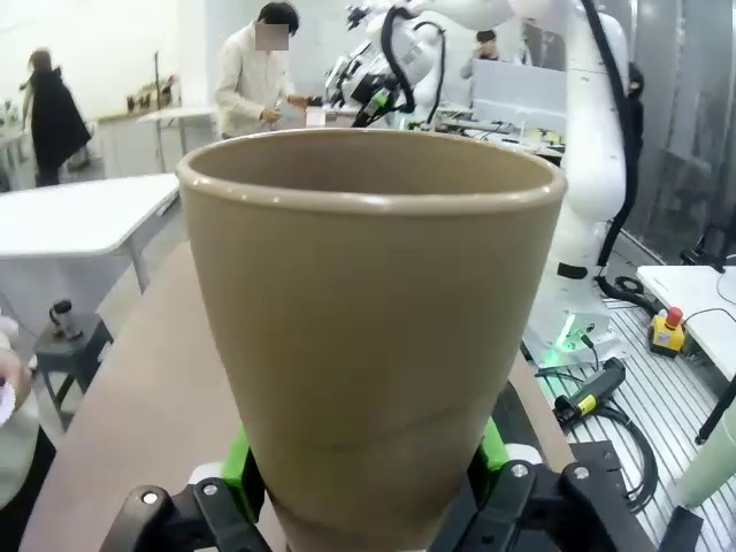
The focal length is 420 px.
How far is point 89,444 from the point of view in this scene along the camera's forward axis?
1.237 ft

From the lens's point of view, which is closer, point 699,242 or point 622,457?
point 622,457

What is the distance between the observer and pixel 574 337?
2.460ft

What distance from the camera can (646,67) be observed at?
2.65 metres

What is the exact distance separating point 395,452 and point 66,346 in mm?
1570

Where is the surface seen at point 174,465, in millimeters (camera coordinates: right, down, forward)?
(-205, 194, 376)

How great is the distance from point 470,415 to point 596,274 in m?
0.76

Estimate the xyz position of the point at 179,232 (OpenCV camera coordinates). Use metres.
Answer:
(-1.448, -0.363, 2.963)

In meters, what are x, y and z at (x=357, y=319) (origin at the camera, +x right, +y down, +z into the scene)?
(-0.002, 0.006, 0.060)

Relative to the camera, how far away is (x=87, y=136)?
308.6 centimetres

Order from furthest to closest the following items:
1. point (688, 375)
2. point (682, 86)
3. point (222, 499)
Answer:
point (682, 86) > point (688, 375) > point (222, 499)

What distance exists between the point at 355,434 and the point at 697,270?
4.361ft

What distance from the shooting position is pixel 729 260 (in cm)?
109.7

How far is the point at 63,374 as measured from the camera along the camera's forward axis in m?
1.34

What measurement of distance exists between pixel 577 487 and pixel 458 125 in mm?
2658

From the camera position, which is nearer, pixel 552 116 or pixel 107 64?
pixel 552 116

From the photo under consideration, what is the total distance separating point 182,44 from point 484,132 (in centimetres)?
278.1

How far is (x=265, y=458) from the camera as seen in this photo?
9.1 centimetres

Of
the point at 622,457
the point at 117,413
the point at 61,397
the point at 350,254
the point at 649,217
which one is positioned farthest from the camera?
the point at 649,217

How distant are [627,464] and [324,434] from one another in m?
0.68

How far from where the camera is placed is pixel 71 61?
11.088 ft

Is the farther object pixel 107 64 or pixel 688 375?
pixel 107 64

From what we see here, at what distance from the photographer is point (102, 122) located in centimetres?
333.1
